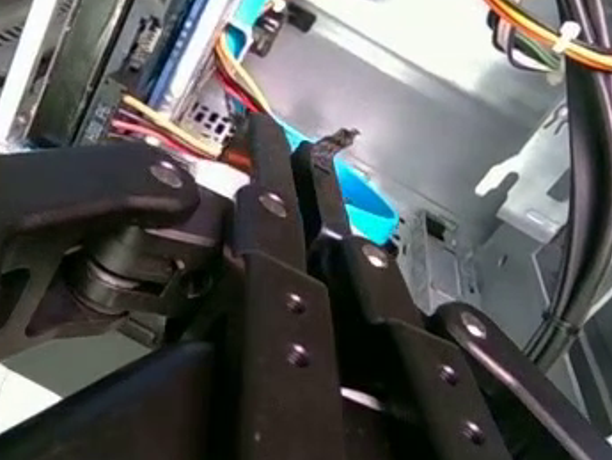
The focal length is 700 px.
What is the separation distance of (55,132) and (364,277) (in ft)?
0.35

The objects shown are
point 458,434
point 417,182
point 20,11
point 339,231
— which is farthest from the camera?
point 417,182

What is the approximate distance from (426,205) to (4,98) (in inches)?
8.81

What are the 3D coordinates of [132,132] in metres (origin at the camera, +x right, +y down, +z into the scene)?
(-0.045, -0.025, 0.179)

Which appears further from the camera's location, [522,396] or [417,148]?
[417,148]

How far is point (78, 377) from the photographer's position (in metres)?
0.20

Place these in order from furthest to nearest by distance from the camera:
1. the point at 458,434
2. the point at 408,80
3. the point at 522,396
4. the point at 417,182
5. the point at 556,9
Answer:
1. the point at 417,182
2. the point at 408,80
3. the point at 556,9
4. the point at 522,396
5. the point at 458,434

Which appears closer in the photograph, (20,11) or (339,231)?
(339,231)

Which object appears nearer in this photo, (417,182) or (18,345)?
(18,345)

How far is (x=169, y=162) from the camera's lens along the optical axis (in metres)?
0.12

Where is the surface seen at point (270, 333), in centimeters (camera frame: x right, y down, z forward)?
(-0.4, 1.2, 8.5)

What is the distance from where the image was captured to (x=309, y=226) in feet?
0.45

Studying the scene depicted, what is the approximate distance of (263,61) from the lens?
1.077ft

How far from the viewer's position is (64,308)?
103 millimetres

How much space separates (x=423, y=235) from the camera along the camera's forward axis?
1.075 ft

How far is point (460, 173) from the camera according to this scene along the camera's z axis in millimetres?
345

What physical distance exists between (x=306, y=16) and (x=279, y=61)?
0.02 m

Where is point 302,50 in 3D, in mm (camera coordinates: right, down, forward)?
(-2, -83, 325)

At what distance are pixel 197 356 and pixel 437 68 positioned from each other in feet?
0.86

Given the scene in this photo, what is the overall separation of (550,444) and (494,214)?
254 millimetres

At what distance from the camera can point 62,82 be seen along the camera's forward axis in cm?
17.9

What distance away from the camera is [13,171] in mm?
92

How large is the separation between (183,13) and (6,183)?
0.317 feet
